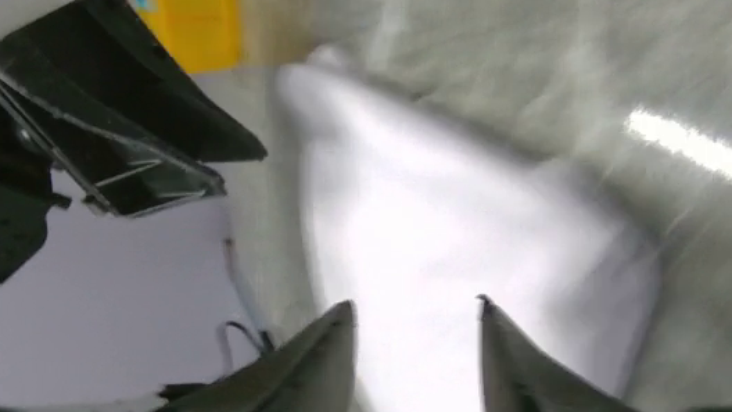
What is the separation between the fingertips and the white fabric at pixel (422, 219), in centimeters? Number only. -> 7
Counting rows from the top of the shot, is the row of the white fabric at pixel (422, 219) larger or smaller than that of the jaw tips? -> smaller
